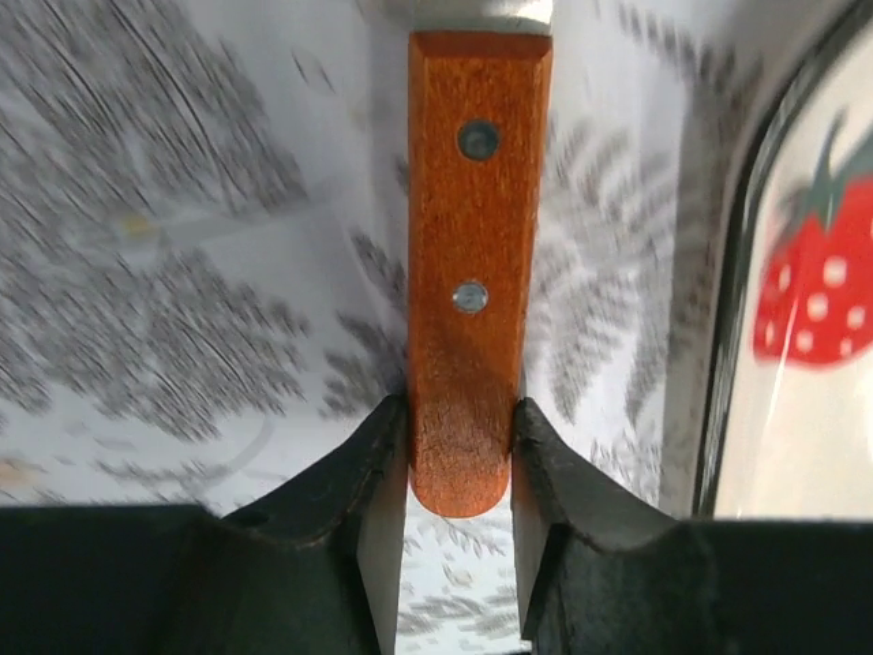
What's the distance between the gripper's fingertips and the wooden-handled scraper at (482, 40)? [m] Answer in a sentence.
The separation between the fingertips and the wooden-handled scraper at (482, 40) measures 0.086 metres.
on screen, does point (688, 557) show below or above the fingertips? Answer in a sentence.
Point (688, 557) appears below the fingertips in the image.
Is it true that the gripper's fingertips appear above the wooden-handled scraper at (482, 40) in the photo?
No.
